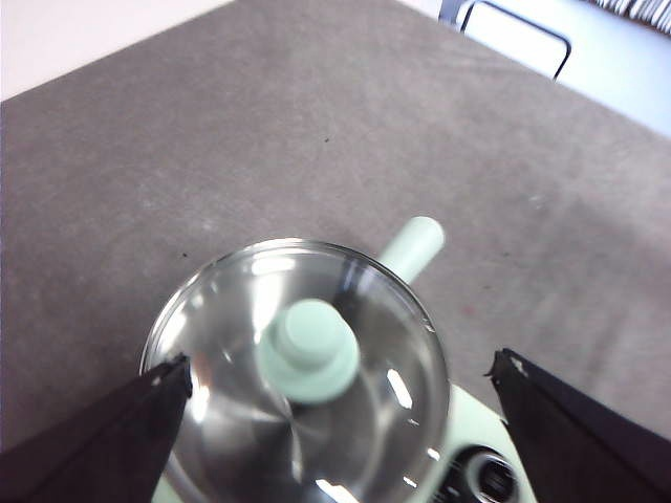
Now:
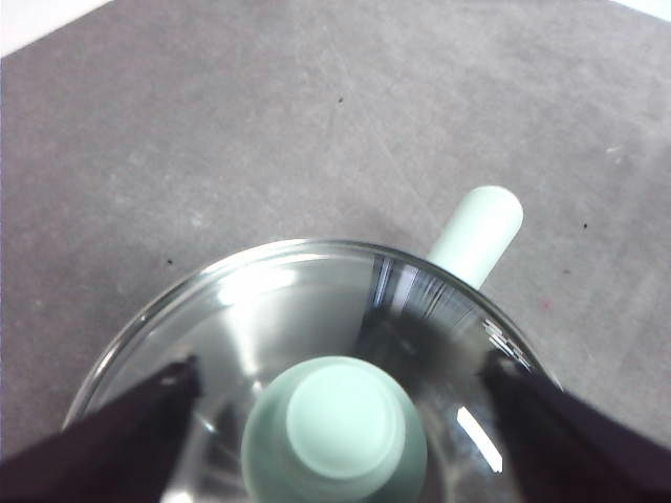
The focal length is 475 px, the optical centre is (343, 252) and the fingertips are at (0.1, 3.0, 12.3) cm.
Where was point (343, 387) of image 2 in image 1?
[316, 310]
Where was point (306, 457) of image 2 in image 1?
[294, 339]
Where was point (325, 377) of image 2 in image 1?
[307, 305]
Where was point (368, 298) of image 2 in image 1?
[339, 284]
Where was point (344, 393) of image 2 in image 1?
[316, 313]
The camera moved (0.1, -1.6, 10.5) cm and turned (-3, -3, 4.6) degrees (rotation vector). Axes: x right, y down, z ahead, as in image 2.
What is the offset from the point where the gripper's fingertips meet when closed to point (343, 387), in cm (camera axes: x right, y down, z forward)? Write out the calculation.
In image 1: (316, 310)
Lens distortion: small
Corrected for the turn = (316, 310) rotated by (3, 3, -4.6) degrees = (345, 286)
Shift in y = 286 - 387 = -101 px
Pixels from centre = 286 - 252 = 34 px
Depth = (focal length * move down - pixels from centre * move ahead) / shift = (475 * (-1.6) - 34 * 10.5) / (-101) = (-760 - 357) / (-101) = -1117 / (-101) = 11.1 cm
Right of the camera = (x - centre x) * depth / focal length = (343 - 343) * 11.1 / 475 = 0.0 cm
Down from the camera = (y - centre y) * depth / focal length = (387 - 252) * 11.1 / 475 = 3.2 cm
Offset = (right, down, depth) - fingertips = (0.0, 3.2, 11.1) - (0.1, 3.0, 12.3) = (-0.1, 0.2, -1.2) cm
Would the fingertips close on that exact spot? yes
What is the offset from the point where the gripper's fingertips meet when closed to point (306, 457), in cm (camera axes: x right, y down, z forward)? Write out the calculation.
In image 1: (294, 339)
Lens distortion: small
Corrected for the turn = (294, 339) rotated by (3, 3, -4.6) degrees = (325, 316)
Shift in y = 316 - 457 = -141 px
Pixels from centre = 316 - 252 = 64 px
Depth = (focal length * move down - pixels from centre * move ahead) / shift = (475 * (-1.6) - 64 * 10.5) / (-141) = (-760 - 672) / (-141) = -1432 / (-141) = 10.2 cm
Right of the camera = (x - centre x) * depth / focal length = (306 - 343) * 10.2 / 475 = -0.8 cm
Down from the camera = (y - centre y) * depth / focal length = (457 - 252) * 10.2 / 475 = 4.4 cm
Offset = (right, down, depth) - fingertips = (-0.8, 4.4, 10.2) - (0.1, 3.0, 12.3) = (-0.9, 1.4, -2.1) cm
Would the fingertips close on that exact spot? maybe
